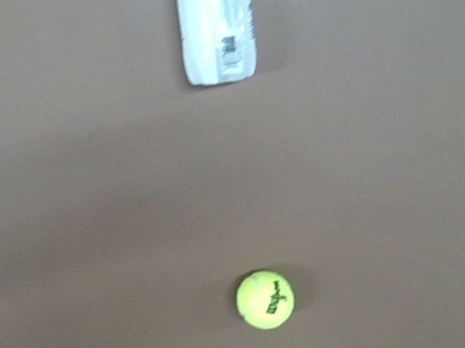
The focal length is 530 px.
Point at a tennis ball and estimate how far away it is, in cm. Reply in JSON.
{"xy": [267, 300], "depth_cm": 62.7}
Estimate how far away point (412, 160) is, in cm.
62.7
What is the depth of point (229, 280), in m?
0.678
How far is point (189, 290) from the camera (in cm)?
68.3
